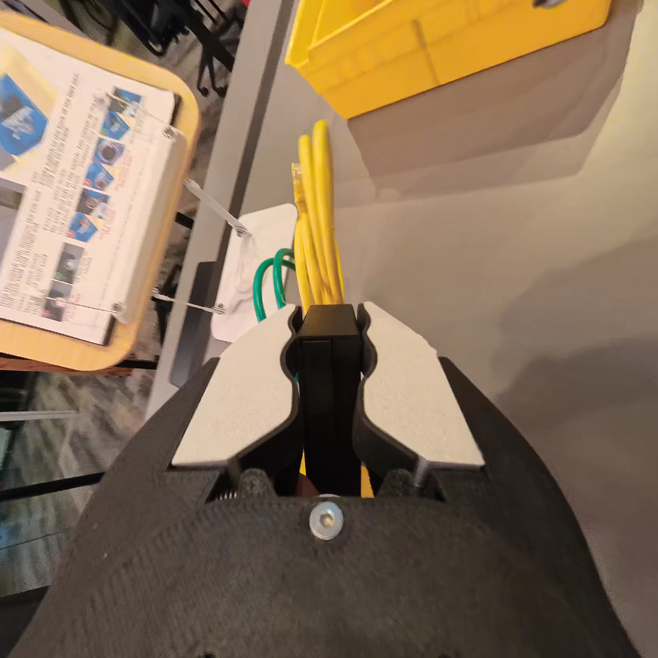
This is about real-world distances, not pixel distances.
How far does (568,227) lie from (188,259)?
2.108ft

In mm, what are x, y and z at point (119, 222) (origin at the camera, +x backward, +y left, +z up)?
(-294, 223, 113)

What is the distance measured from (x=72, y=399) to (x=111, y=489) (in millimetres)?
4662

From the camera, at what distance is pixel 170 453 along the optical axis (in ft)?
0.209

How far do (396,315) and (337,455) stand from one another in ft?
0.660

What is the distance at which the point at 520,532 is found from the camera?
5.1 cm

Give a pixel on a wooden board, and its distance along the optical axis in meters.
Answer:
(107,356), 0.299 meters

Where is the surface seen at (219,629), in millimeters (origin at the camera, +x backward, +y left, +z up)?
(-38, 15, -41)

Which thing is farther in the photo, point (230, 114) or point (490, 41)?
point (230, 114)

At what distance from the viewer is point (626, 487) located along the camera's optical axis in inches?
6.83

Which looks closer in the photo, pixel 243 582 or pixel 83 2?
pixel 243 582

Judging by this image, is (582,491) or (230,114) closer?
(582,491)

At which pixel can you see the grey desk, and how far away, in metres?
[498, 284], 0.237 metres

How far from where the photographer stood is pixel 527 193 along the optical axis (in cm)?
23.7

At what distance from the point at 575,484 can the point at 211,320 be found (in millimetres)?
511

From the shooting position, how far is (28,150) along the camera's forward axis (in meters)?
0.285

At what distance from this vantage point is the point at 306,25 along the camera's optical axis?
32.0 cm

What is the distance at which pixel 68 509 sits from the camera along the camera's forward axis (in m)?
2.739

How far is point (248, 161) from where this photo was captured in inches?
20.91
